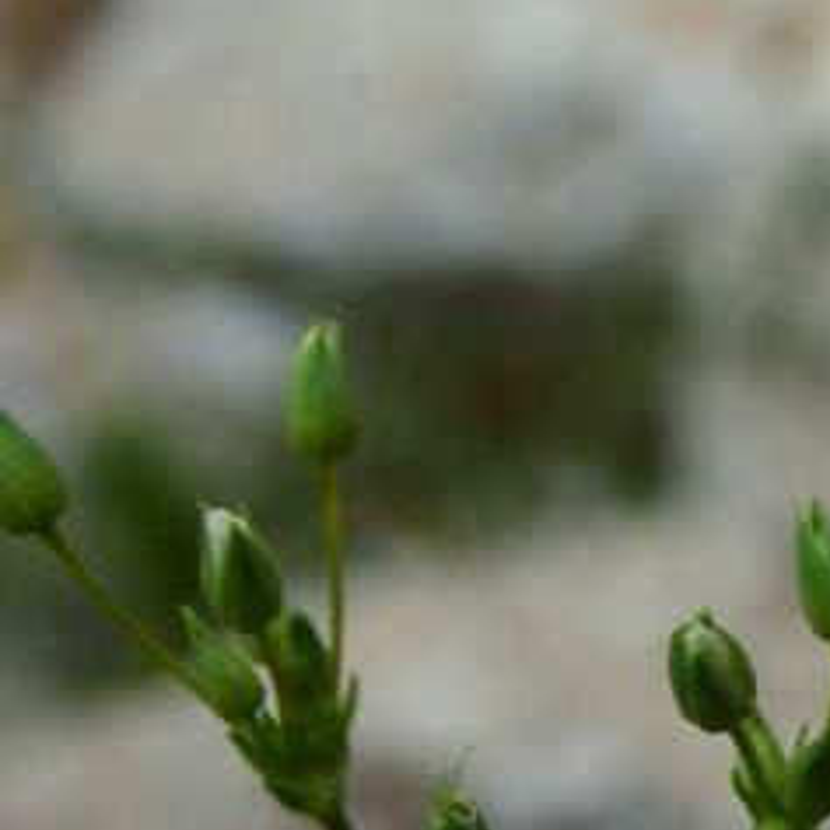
Q1. How far is the blurred rock at (432, 103) from me, looking through this camera? Measure in mm.
A1. 392

